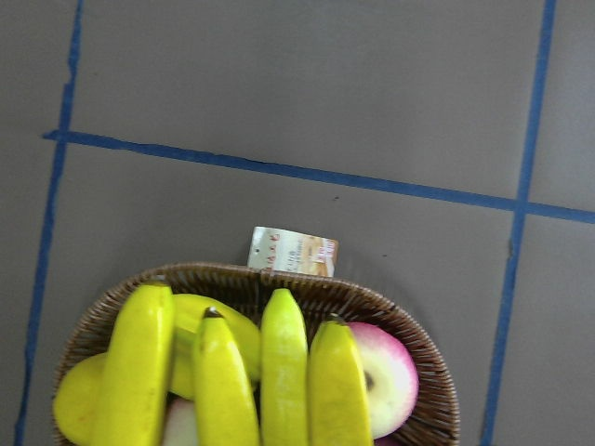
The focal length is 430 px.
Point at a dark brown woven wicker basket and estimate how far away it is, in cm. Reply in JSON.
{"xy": [244, 288], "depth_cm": 33.9}
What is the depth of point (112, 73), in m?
0.373
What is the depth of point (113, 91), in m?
0.373
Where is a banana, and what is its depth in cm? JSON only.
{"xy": [337, 400], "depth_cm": 26.0}
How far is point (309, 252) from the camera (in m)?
0.367
